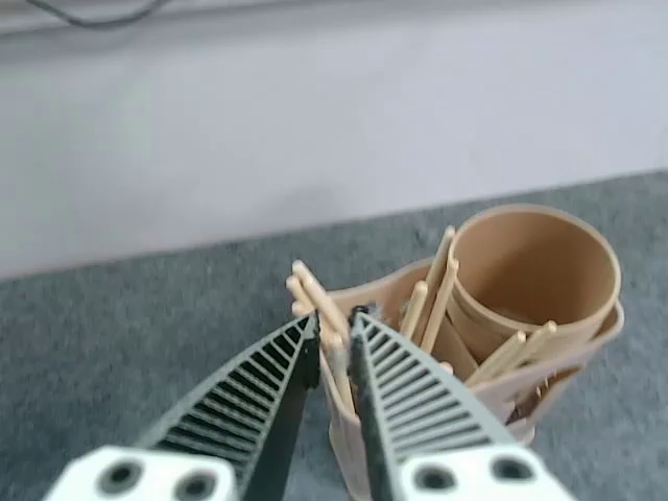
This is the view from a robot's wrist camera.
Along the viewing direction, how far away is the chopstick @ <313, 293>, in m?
0.223 m.
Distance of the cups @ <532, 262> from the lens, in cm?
25.8 cm.
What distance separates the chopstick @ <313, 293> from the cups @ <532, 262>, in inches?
4.9 in.
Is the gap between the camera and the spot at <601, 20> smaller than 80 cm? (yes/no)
Yes.
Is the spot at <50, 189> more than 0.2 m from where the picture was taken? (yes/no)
Yes.
